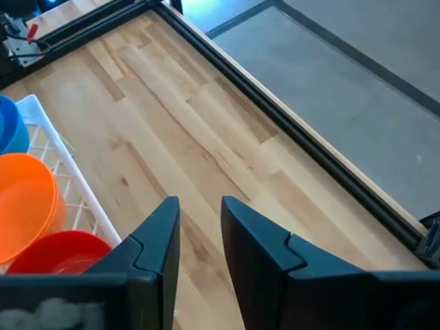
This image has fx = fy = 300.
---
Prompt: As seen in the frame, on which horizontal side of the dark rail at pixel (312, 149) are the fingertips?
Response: left

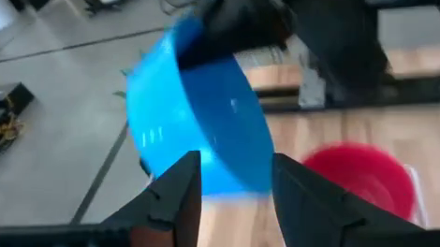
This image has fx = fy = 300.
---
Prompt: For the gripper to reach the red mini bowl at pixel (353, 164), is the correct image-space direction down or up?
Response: down

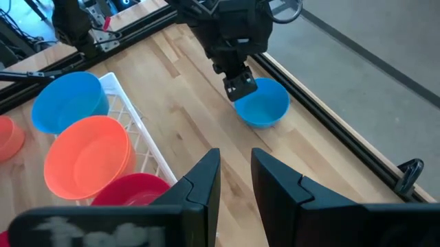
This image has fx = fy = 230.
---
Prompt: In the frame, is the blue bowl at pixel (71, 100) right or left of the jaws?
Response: left

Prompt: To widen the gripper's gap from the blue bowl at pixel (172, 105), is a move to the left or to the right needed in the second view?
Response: right

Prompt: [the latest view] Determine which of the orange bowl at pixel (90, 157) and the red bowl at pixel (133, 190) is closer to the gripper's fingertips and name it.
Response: red bowl

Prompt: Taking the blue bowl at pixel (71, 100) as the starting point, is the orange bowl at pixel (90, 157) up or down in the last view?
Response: down

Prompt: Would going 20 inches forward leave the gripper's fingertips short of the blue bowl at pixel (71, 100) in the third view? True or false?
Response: False

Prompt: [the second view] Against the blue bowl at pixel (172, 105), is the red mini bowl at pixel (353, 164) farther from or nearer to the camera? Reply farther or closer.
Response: farther

